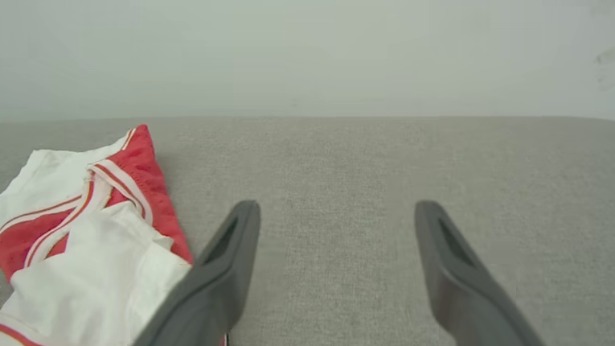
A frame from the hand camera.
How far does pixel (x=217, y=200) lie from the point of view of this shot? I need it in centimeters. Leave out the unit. 34.6
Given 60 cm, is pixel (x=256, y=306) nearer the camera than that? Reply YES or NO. YES
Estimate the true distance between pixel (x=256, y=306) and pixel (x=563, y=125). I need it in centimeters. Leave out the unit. 39.8
